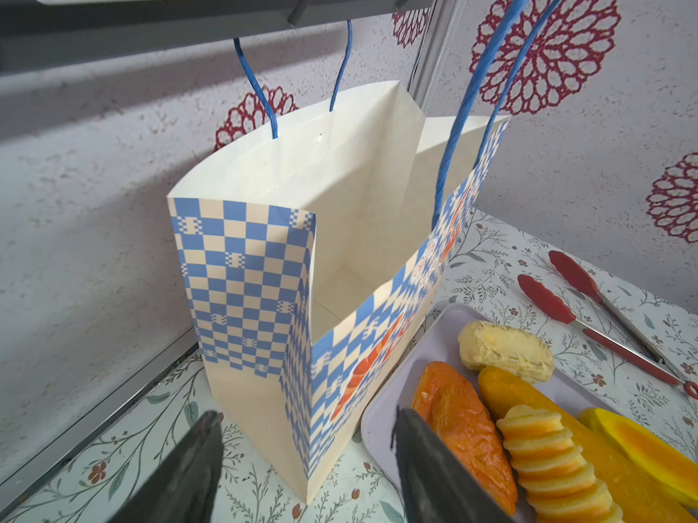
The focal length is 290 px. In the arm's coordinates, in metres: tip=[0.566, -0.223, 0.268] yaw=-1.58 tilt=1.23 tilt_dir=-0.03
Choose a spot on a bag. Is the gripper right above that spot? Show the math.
Bag: at (313, 258)
Where the gripper would land: (293, 517)
Offset right in the image ≈ 0.002 m
Offset up in the image ≈ 0.077 m
Image right, in the arm's axes = (cos(yaw), sin(yaw)) = (cos(-1.58), sin(-1.58)) = (-0.009, -1.000)
Image up, in the arm's axes = (-sin(yaw), cos(yaw)) = (1.000, -0.009)
Move = offset right * image right + offset up * image up = 0.002 * (-0.009, -1.000) + 0.077 * (1.000, -0.009) = (0.077, -0.003) m
New position = tip + move = (0.566, -0.223) + (0.077, -0.003) = (0.643, -0.226) m
Distance to move = sqrt(0.077^2 + (-0.003)^2) = 0.077 m
Lined up (within 0.02 m)? 0.077 >= 0.02, so no
